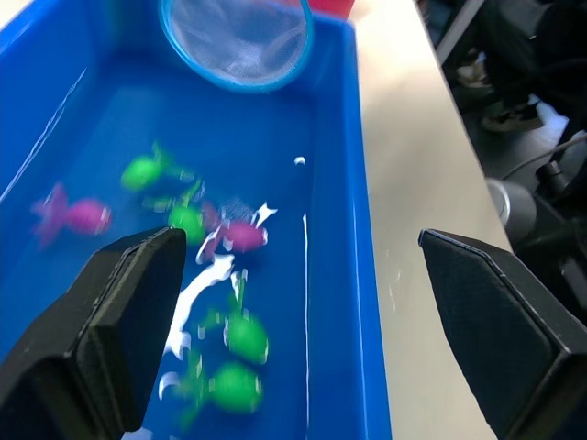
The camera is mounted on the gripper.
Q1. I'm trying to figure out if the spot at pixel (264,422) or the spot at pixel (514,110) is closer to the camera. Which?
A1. spot at pixel (264,422)

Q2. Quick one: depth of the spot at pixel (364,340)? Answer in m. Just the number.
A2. 0.126

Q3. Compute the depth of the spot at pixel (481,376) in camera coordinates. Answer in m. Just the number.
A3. 0.071

